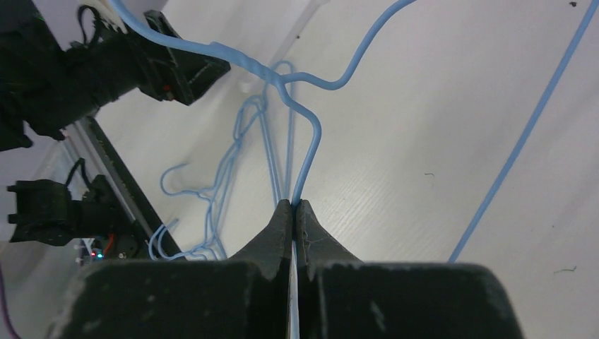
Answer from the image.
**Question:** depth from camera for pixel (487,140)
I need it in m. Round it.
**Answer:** ~0.30 meters.

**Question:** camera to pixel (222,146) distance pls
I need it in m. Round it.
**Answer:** ~0.46 meters.

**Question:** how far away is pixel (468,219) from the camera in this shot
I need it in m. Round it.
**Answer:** ~0.30 meters.

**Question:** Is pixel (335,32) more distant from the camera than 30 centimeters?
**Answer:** Yes.

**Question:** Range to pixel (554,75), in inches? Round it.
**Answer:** ~11 inches.

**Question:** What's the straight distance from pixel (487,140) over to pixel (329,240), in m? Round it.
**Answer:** ~0.28 meters.

